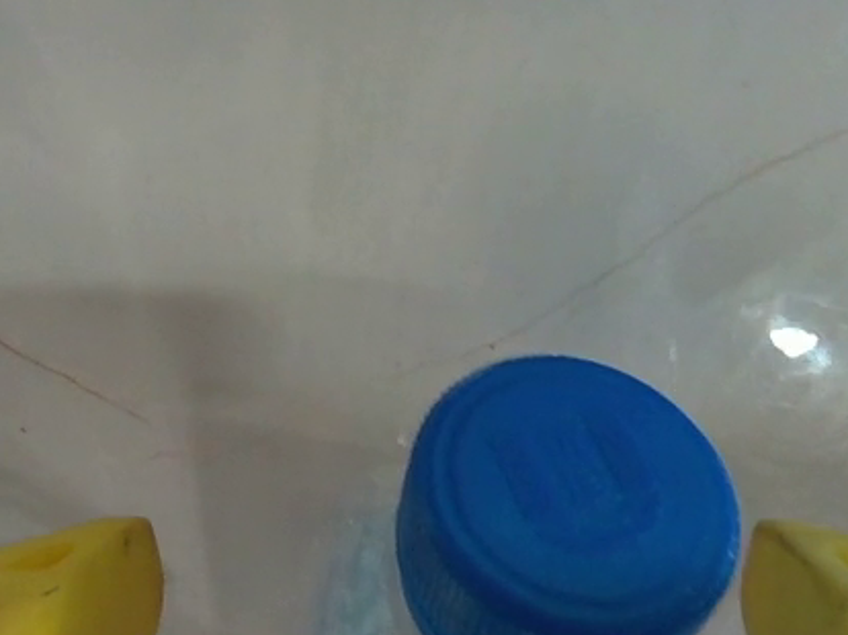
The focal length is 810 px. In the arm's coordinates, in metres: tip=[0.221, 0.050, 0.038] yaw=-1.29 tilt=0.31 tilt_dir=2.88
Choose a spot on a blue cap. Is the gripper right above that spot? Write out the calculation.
Blue cap: at (566, 523)
Going straight down, the gripper lands at: (484, 390)
Offset right in the picture ≈ 0.010 m
Offset up in the picture ≈ 0.025 m, ignoring height (the point only appears below the landing spot because of the viewpoint)
Picture right, in the arm's axes = (cos(yaw), sin(yaw)) = (cos(-1.29), sin(-1.29)) = (0.277, -0.961)
Picture up, in the arm's axes = (-sin(yaw), cos(yaw)) = (0.961, 0.277)
Move = offset right × picture right + offset up × picture up = 0.010 × (0.277, -0.961) + 0.025 × (0.961, 0.277) = (0.027, -0.003) m
Target = tip + move = (0.221, 0.050) + (0.027, -0.003) = (0.248, 0.047) m
Distance to move = √(0.027² + (-0.003)²) = 0.027 m
Lined up (within 0.02 m)? 0.027 ≥ 0.02, so no
